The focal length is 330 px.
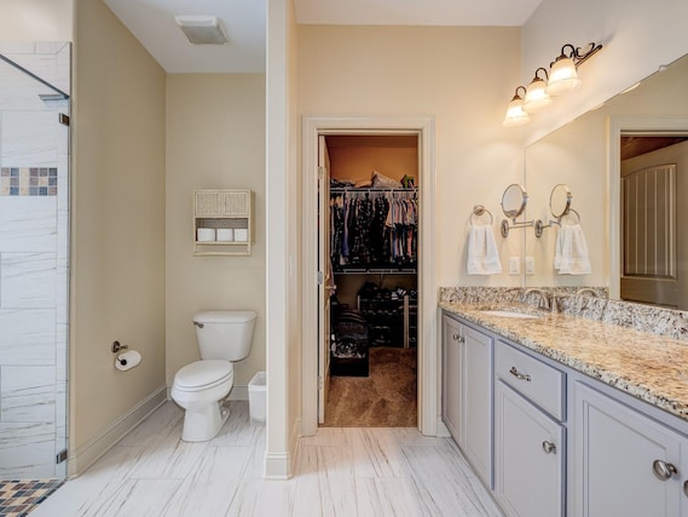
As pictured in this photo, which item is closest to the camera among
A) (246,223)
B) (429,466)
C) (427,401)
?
(429,466)

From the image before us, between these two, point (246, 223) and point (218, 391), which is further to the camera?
point (246, 223)

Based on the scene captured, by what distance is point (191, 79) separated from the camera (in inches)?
106

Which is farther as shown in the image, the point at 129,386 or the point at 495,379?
the point at 129,386

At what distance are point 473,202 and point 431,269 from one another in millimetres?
547

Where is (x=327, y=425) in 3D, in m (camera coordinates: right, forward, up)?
(-0.12, 2.31, -1.17)

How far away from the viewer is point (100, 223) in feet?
6.47

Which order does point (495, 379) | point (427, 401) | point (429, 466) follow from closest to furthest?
point (495, 379)
point (429, 466)
point (427, 401)

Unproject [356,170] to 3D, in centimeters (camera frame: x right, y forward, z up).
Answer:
(15, 436, 117)

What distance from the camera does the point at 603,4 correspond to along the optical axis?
1654mm

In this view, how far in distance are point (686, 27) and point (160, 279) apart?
3.25m

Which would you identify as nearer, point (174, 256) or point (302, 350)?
point (302, 350)

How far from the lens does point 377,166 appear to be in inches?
172

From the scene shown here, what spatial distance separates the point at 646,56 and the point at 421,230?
1.32 m

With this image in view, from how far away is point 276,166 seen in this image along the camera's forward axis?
5.71 ft

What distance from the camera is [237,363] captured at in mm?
2673

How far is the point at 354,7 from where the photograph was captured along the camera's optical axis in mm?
2091

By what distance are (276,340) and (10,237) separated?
1.51 meters

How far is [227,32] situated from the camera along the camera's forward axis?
2227 mm

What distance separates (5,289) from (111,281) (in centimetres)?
47

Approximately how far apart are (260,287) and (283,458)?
132 centimetres

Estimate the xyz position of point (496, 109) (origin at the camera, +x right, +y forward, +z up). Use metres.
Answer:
(1.04, 2.27, 1.02)

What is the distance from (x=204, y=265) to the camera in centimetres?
270
